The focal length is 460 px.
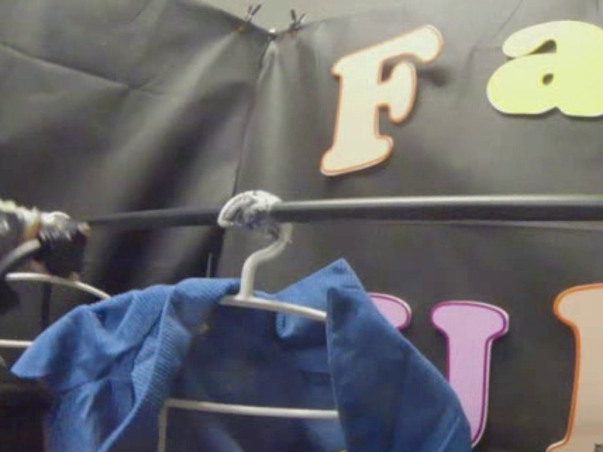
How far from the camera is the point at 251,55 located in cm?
117.8

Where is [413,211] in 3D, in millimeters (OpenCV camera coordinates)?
(76, -11, 299)

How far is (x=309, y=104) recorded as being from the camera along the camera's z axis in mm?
1006

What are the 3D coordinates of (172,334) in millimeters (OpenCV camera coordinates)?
(-99, 83, 312)

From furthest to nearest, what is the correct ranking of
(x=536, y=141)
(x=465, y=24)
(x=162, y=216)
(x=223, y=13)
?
1. (x=223, y=13)
2. (x=465, y=24)
3. (x=536, y=141)
4. (x=162, y=216)

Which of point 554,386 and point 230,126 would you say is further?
point 230,126

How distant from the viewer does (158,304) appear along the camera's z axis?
333 millimetres

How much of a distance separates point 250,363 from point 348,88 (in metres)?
0.765

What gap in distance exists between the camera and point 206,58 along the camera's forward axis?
3.508ft

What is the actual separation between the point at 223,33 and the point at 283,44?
0.190 meters

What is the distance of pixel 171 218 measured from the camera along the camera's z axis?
0.431 meters

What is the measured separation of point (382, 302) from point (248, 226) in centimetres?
38.5

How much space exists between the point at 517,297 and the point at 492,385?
145mm

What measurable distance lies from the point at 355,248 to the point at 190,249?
0.359 m

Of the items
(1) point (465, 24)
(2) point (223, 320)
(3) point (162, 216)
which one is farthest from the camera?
(1) point (465, 24)

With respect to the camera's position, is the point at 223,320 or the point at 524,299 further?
the point at 524,299

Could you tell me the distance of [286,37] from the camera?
1.232 m

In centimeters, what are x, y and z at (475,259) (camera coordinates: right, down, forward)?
(25.0, 5.5, 60.8)

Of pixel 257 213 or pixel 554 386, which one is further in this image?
pixel 554 386

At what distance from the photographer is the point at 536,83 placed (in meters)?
0.663

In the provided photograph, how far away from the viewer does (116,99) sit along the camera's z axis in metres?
0.888

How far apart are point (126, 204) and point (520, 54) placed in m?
0.809

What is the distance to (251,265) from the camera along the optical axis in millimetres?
363
